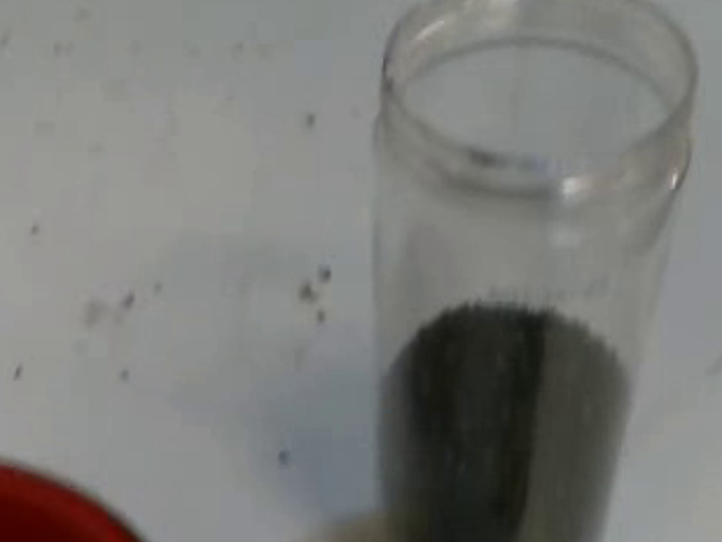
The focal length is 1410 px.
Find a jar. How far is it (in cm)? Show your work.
Pixel: (531, 134)
Edges: (376, 302), (646, 326)
Apparent size = sqrt((646 - 376)**2 + (326 - 302)**2) = 271 px
Real size ~ 5.9 cm
Distance = focal length * real size / apparent size = 1410 * 5.9 / 271 = 30.7 cm
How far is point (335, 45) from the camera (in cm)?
58.1
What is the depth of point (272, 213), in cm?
52.1
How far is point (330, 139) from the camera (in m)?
0.545
